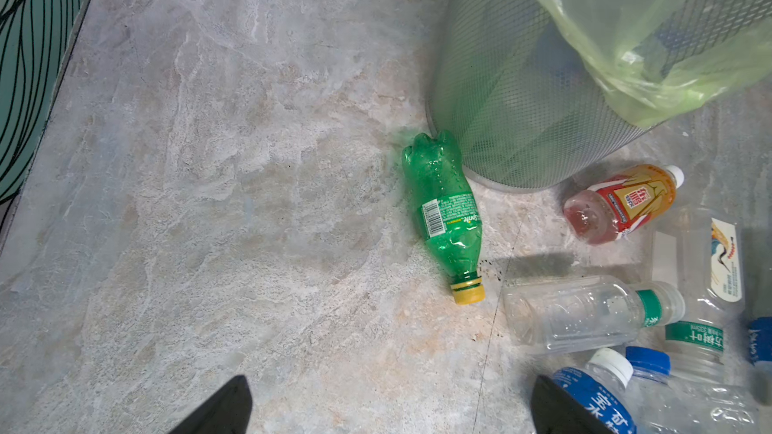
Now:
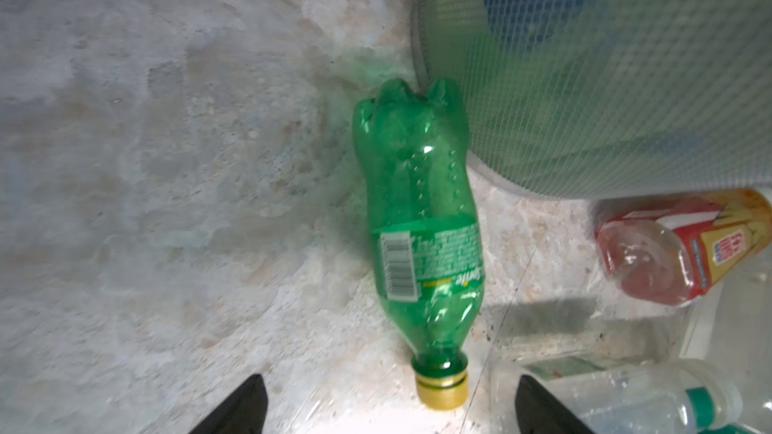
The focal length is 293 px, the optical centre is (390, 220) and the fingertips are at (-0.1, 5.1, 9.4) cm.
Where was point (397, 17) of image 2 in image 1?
[417, 109]
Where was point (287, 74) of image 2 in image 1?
[364, 144]
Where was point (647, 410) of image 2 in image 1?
[597, 292]
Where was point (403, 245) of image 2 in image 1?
[434, 206]
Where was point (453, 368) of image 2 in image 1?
[472, 277]
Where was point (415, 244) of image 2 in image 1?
[440, 204]
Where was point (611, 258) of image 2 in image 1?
[574, 223]
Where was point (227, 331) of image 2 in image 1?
[344, 275]
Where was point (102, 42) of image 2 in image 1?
[281, 142]
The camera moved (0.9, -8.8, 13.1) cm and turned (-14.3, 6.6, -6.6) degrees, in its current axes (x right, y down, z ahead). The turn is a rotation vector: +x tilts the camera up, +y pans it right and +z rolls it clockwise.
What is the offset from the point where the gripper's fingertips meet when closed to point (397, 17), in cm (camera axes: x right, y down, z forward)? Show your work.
In image 1: (417, 109)
Lens distortion: small
With the camera's turn undone = (417, 109) rotated by (14.3, -6.6, 6.6) degrees = (403, 18)
Parallax in x = 403 - 397 = 6 px, too small to triangulate
Depth by eye ≈ 20.0 cm
Right of the camera ≈ 0.4 cm
Down from the camera ≈ -13.0 cm
From the fingertips = (right, down, depth) - fingertips = (0.4, -13.0, 20.0) - (-0.1, 5.1, 9.4) = (0.5, -18.1, 10.6) cm
Between the fingers? no
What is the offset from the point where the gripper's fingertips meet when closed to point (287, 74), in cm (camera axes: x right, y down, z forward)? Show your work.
In image 1: (364, 144)
Lens distortion: small
With the camera's turn undone = (364, 144) rotated by (14.3, -6.6, 6.6) degrees = (339, 52)
Parallax in x = 339 - 287 = 52 px
Pixels from centre = 339 - 390 = -51 px
Depth = (focal length * move right - pixels from centre * move ahead) / parallax = (293 * 0.9 - (-51) * 13.1) / 52 = (263.7 - (-668.1)) / 52 = 931.8 / 52 = 17.9 cm
Right of the camera ≈ -6.3 cm
Down from the camera ≈ -8.4 cm
From the fingertips = (right, down, depth) - fingertips = (-6.3, -8.4, 17.9) - (-0.1, 5.1, 9.4) = (-6.2, -13.5, 8.5) cm
Between the fingers? no
